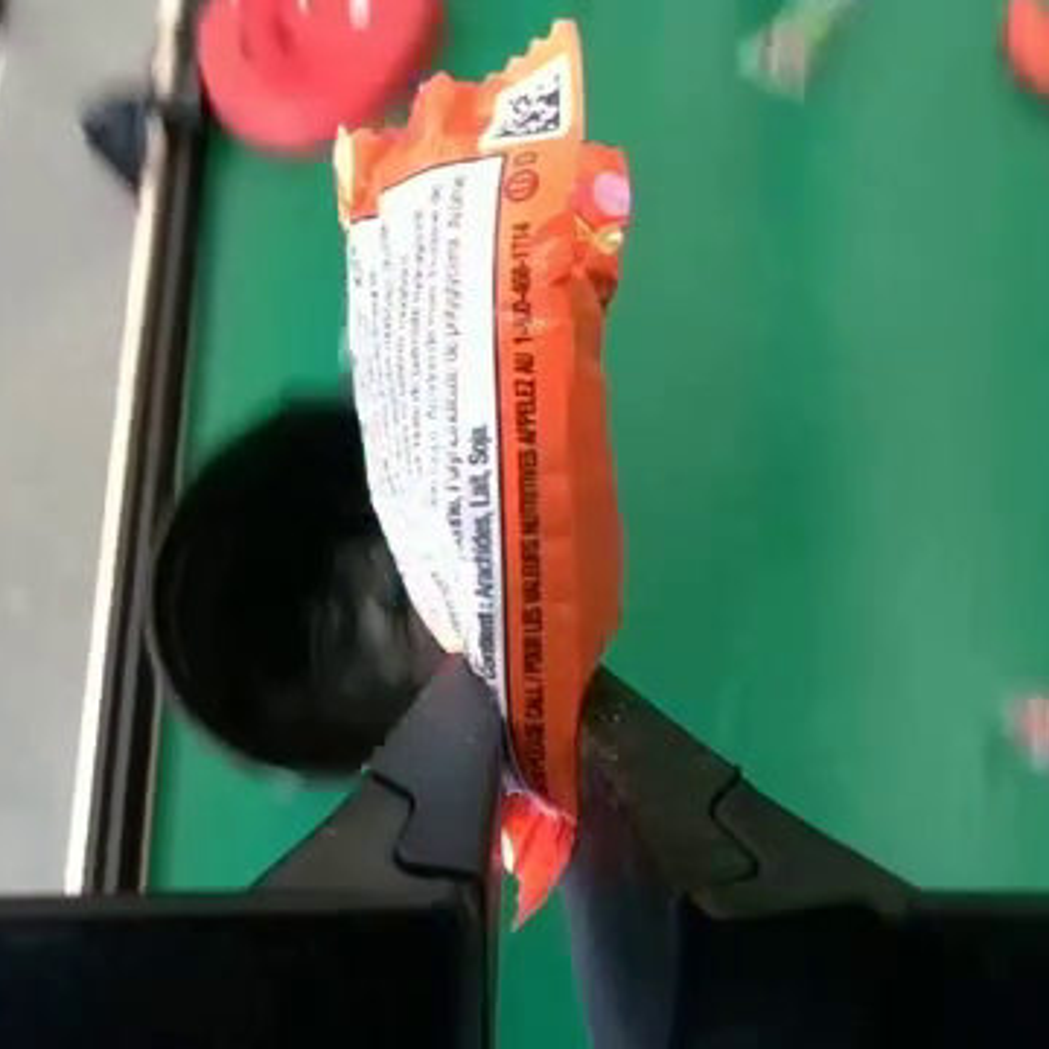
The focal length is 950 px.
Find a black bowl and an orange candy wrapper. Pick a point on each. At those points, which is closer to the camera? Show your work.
Black bowl: pixel (298, 654), depth ≈ 44.0 cm
Orange candy wrapper: pixel (485, 202), depth ≈ 8.5 cm
Depths: 8.5 < 44.0
Closer to the camera: orange candy wrapper
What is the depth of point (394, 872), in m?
0.060
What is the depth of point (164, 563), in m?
0.363
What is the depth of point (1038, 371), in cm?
39.7
